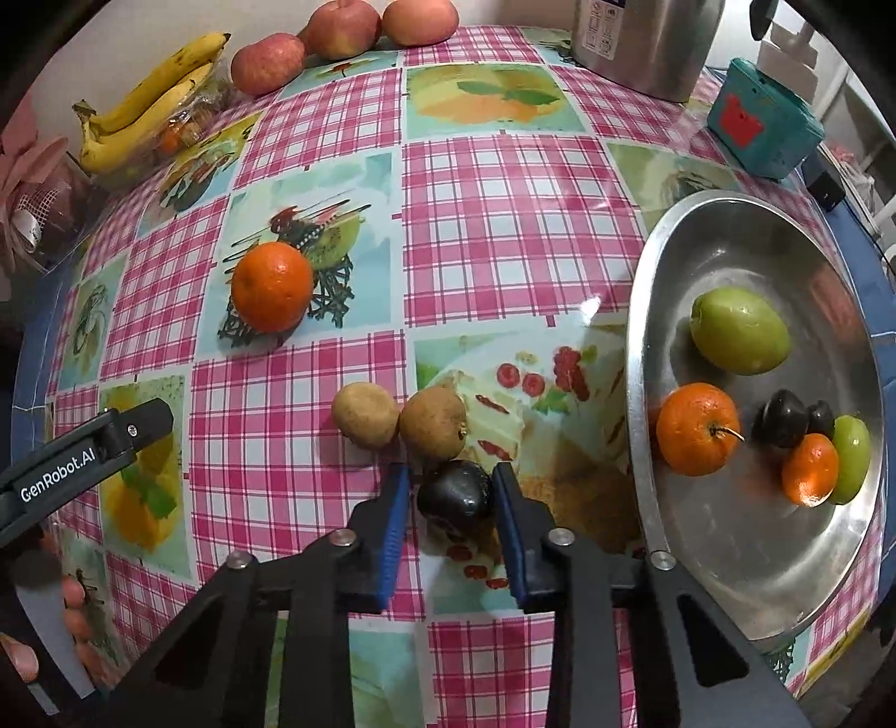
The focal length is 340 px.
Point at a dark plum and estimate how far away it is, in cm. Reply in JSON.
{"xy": [455, 495], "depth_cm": 10.8}
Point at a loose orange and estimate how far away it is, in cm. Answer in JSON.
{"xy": [273, 287], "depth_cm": 12.1}
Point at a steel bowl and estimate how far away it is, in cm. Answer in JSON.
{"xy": [722, 236], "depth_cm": 12.5}
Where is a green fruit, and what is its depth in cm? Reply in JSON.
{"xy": [738, 331], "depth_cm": 9.8}
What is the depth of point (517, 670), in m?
0.107
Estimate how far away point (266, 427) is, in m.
0.140
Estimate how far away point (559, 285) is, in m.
0.141
